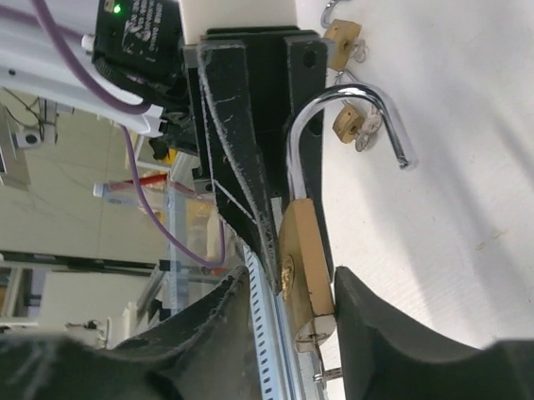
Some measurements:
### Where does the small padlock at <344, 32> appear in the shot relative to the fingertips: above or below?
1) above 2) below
1

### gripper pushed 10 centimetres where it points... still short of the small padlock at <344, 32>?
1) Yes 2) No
1

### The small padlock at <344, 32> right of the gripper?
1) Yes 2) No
1

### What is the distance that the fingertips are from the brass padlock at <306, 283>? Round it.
1 centimetre.

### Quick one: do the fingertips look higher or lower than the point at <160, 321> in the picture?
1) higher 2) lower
1

